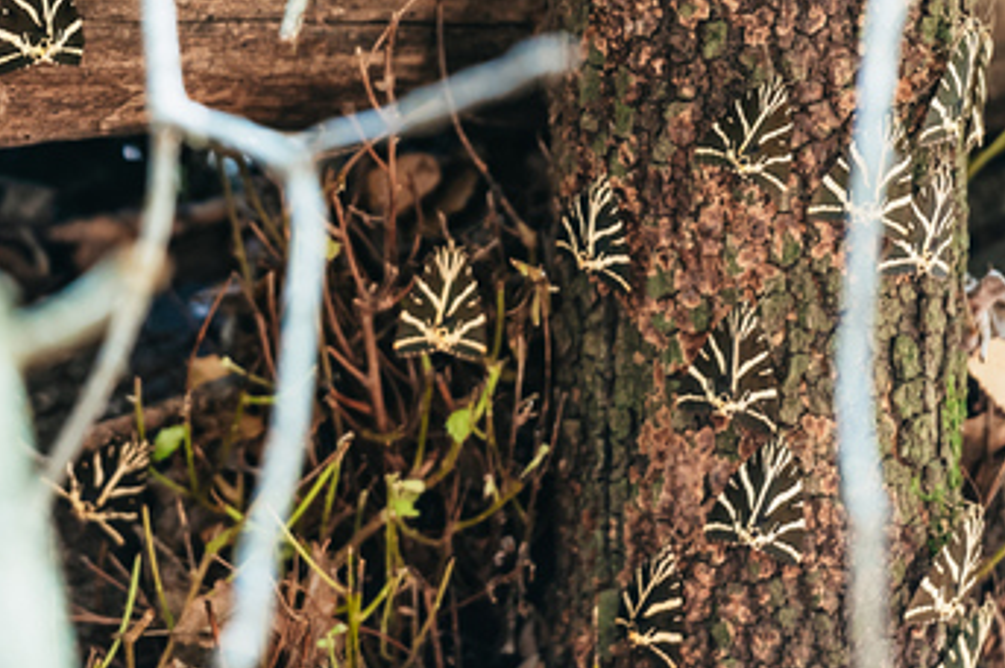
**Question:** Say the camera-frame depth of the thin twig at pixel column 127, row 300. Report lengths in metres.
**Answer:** The thin twig at pixel column 127, row 300 sits 0.377 m from the camera.

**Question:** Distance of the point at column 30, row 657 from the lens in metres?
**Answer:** The point at column 30, row 657 sits 0.324 m from the camera.

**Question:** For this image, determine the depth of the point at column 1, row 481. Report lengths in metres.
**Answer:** The estimated depth of the point at column 1, row 481 from the camera is 0.328 m.

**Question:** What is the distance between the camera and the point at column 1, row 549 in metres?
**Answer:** From the viewpoint of this photo, the point at column 1, row 549 is 0.325 m away.

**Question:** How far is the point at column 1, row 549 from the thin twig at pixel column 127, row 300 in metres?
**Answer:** The 3D distance between the point at column 1, row 549 and the thin twig at pixel column 127, row 300 comes to 0.067 m.

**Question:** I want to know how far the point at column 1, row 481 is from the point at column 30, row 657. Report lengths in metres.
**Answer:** Going straight from the point at column 1, row 481 to the point at column 30, row 657 covers 0.030 m.

